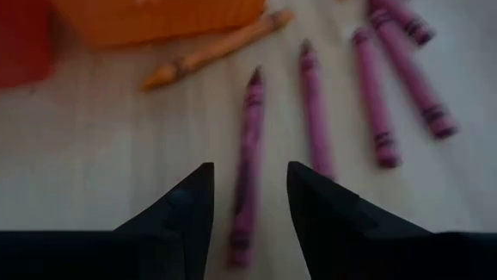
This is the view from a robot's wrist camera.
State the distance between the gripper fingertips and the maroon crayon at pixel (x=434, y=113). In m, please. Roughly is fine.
0.10 m away.
